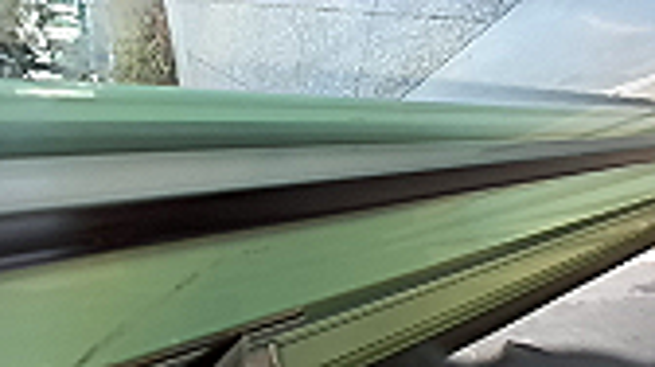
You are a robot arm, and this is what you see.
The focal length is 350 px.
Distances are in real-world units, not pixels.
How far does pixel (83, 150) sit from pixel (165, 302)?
Around 100 mm.
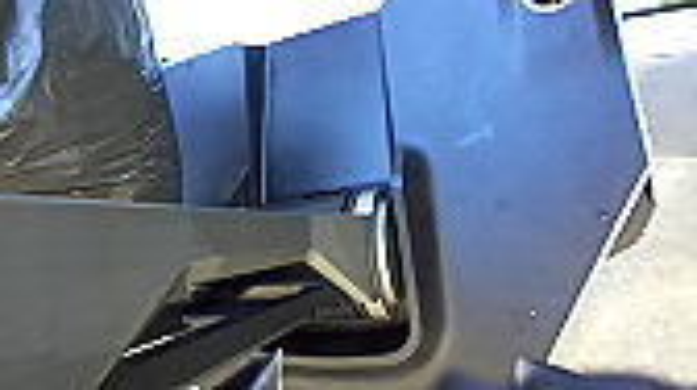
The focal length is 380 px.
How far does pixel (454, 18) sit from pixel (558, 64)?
Around 121 mm.
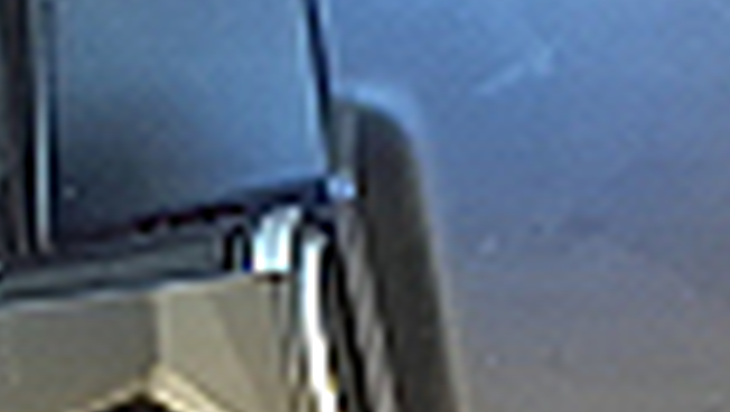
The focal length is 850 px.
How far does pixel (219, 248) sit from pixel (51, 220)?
Around 178 mm.
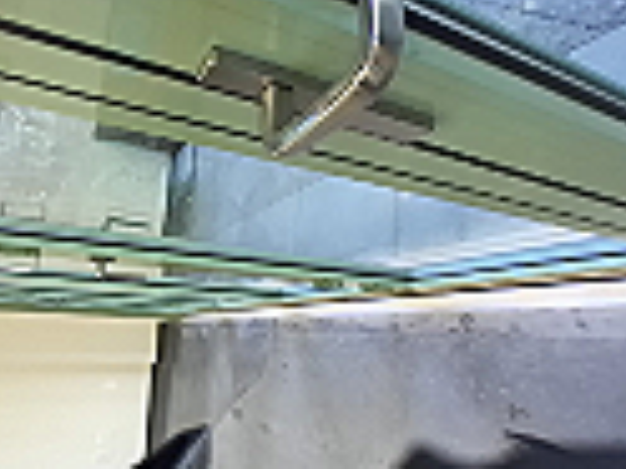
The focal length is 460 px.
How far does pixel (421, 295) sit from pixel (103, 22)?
Around 1465 mm.
